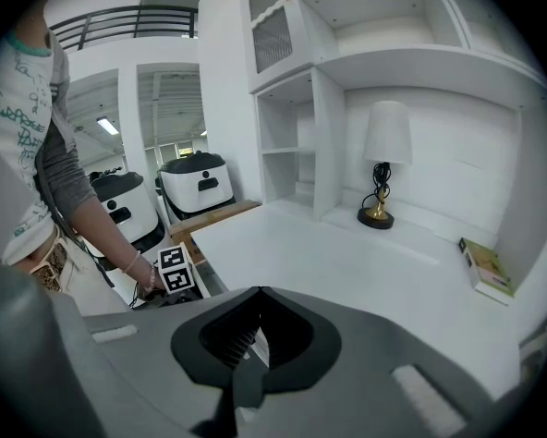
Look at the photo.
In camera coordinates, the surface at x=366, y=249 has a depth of 0.34 m.
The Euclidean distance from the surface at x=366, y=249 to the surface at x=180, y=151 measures 5.08 m.
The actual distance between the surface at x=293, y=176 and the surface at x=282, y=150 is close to 0.27 m.
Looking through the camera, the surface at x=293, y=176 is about 0.74 m away.
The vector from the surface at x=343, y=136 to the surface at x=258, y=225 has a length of 0.48 m.
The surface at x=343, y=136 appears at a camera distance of 0.47 m.
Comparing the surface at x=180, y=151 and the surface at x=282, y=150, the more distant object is the surface at x=180, y=151.
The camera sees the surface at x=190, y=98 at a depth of 2.20 m.
